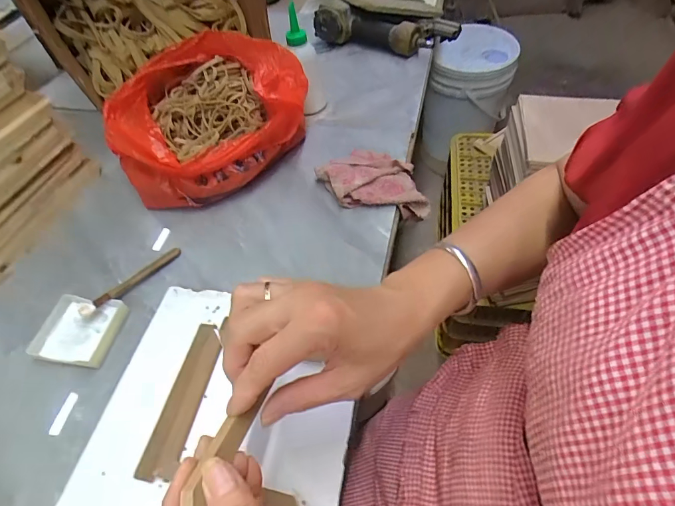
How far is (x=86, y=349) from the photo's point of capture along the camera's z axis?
41.1 centimetres

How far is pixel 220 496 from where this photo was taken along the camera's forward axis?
0.21m

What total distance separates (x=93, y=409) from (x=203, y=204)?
25.9 cm

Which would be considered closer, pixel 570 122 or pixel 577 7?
pixel 570 122

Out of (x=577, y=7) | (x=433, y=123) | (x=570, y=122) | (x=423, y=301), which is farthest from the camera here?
(x=577, y=7)

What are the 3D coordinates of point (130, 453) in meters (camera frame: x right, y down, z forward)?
(-0.180, 0.174, 0.343)

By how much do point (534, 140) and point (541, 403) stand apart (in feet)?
1.82

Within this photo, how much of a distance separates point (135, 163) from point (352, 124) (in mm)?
312

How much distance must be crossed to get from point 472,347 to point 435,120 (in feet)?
3.34

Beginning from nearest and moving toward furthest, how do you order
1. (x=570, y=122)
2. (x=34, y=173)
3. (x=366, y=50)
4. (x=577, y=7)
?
(x=34, y=173) < (x=570, y=122) < (x=366, y=50) < (x=577, y=7)

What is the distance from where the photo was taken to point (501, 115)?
4.595 feet

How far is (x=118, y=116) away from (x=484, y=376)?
0.53 metres

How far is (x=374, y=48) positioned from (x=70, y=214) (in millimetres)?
584

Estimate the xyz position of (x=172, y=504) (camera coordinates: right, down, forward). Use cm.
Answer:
(-8.8, 13.4, 21.1)

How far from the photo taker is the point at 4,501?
33.6 centimetres

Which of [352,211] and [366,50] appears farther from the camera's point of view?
[366,50]

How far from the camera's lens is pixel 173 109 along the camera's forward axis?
1.725 feet

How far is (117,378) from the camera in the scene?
39.5 centimetres

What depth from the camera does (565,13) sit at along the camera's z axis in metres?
2.03

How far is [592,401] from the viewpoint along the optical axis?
170 mm

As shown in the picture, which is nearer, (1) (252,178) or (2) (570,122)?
(1) (252,178)

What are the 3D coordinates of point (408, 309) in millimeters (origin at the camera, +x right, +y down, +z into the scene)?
(48, 38, 268)

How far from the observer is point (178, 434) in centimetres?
34.9
